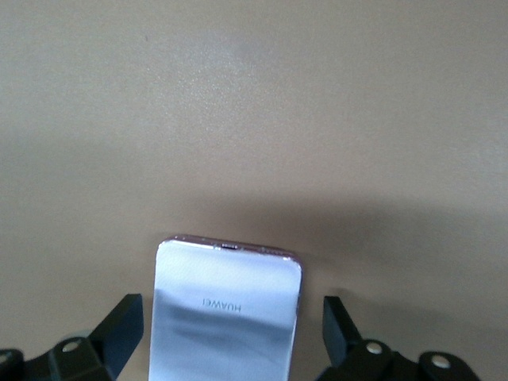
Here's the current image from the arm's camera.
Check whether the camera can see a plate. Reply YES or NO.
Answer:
NO
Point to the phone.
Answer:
(226, 313)
